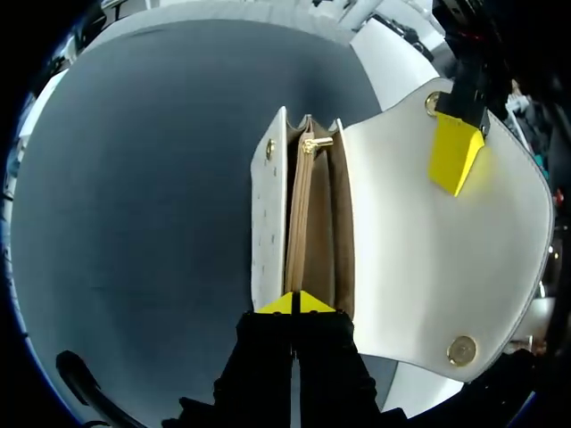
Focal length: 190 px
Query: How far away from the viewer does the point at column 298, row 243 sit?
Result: 11.7 cm
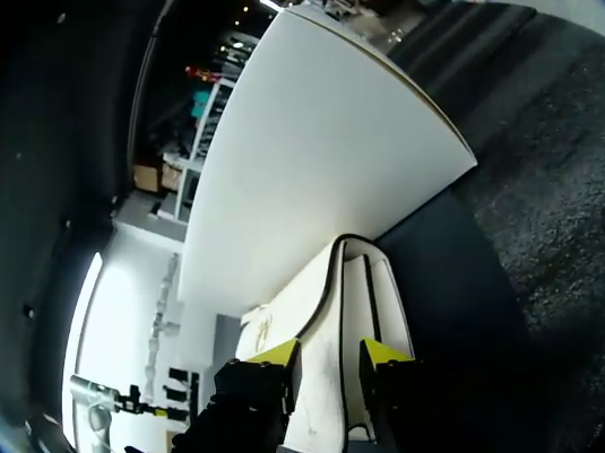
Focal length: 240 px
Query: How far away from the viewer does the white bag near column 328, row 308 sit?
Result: 12.6 cm
